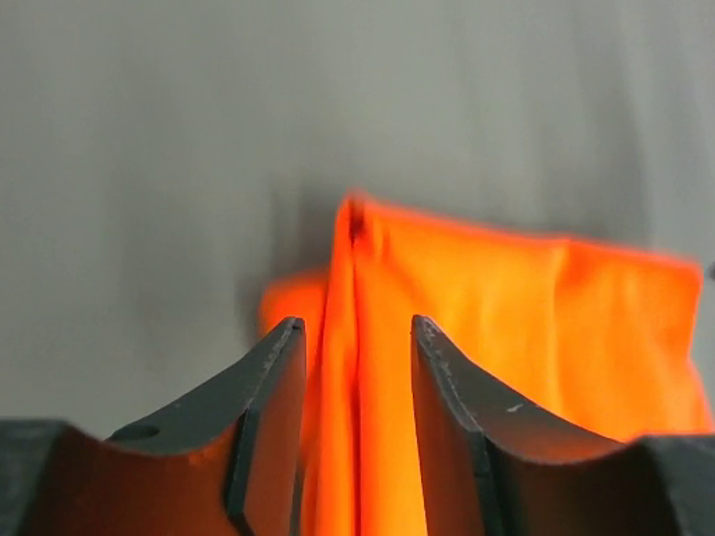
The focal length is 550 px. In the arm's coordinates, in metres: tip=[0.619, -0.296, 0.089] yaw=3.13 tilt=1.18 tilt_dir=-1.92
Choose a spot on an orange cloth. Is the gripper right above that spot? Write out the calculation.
Orange cloth: at (584, 325)
Where the gripper would land: (259, 338)
Error right in the picture ~ 0.154 m
Error up in the picture ~ 0.009 m
Picture right, in the arm's axes = (cos(yaw), sin(yaw)) = (cos(3.13), sin(3.13)) = (-1.000, 0.012)
Picture up, in the arm's axes = (-sin(yaw), cos(yaw)) = (-0.012, -1.000)
Move = error right * picture right + error up * picture up = 0.154 * (-1.000, 0.012) + 0.009 * (-0.012, -1.000) = (-0.154, -0.007) m
Target = tip + move = (0.619, -0.296) + (-0.154, -0.007) = (0.465, -0.303) m
Length of the move = sqrt((-0.154)**2 + (-0.007)**2) = 0.154 m
Lined up (within 0.02 m)? 0.154 >= 0.02, so no
